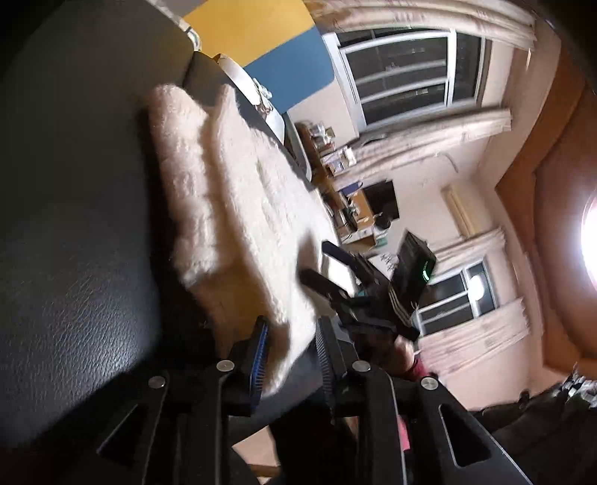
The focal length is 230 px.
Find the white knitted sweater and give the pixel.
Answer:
(231, 194)

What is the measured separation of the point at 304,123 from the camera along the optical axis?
1.446 metres

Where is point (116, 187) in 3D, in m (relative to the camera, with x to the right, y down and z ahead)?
(-0.114, -0.047, 0.110)

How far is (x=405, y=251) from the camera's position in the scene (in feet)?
0.847

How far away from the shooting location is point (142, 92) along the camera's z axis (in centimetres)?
13.8

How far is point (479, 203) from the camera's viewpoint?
2588 mm

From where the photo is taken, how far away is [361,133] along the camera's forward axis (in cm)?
177.2

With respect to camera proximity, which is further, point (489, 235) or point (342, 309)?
point (489, 235)

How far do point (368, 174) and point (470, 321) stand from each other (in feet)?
8.522

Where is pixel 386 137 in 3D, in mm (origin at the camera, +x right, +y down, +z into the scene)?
(801, -1067, 1673)

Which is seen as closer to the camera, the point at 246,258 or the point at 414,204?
the point at 246,258

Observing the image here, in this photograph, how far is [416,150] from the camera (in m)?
1.671

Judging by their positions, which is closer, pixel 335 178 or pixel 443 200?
pixel 335 178

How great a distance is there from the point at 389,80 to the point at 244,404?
78.39 inches

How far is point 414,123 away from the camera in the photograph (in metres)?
1.612

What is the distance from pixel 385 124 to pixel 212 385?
2.247m

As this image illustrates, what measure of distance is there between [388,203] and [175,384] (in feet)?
9.951

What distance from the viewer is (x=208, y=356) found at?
0.140 meters
